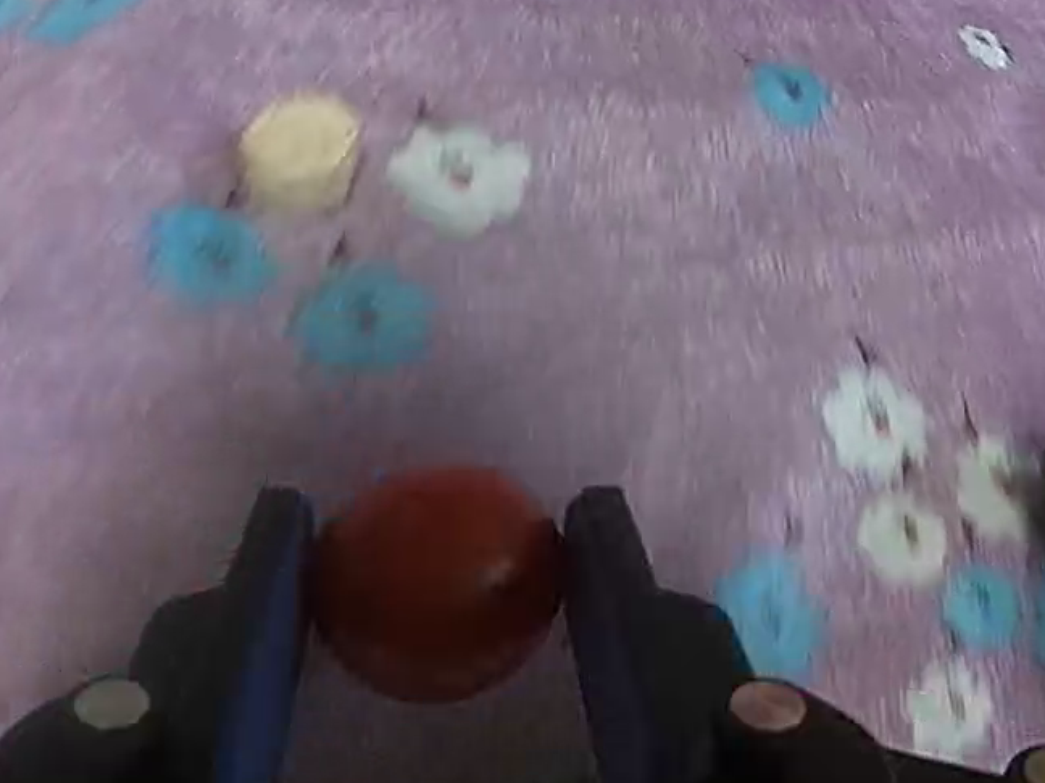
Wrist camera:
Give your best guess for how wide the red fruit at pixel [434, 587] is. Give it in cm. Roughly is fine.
3
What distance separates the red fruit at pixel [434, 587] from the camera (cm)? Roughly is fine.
10
